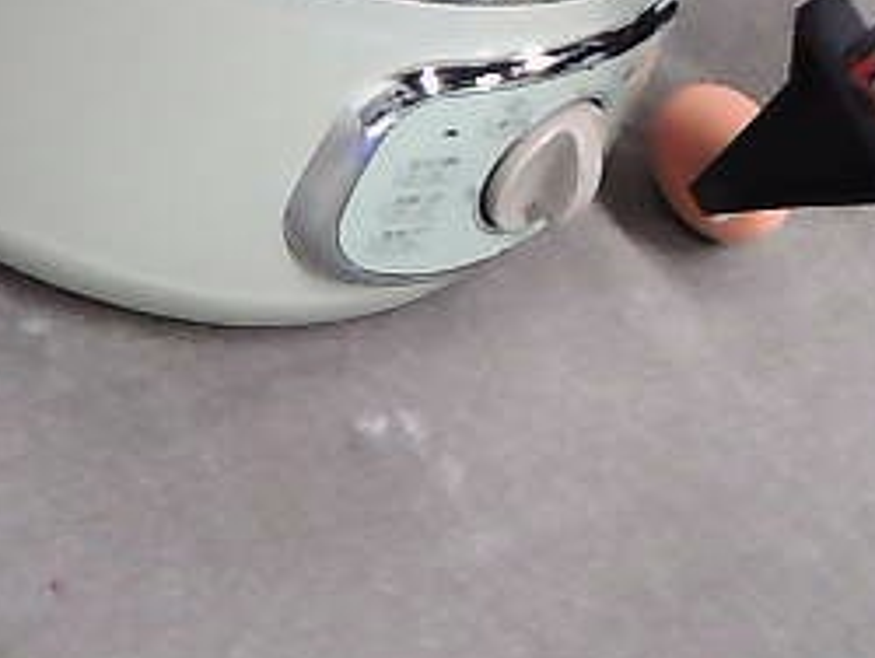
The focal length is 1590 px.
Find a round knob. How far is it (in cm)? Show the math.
Position in the image: (540, 183)
Opposite edges: (496, 230), (605, 121)
Span in the image = √((605 - 496)² + (230 - 121)²) = 154 px
Real span ≈ 3.8 cm
Distance = focal length · real span / span in the image = 1590 · 3.8 / 154 = 39.2 cm
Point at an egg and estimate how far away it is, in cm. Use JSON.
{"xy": [698, 117], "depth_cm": 53.0}
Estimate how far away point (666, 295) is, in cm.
52.3
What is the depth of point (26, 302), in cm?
41.6
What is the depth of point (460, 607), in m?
0.423
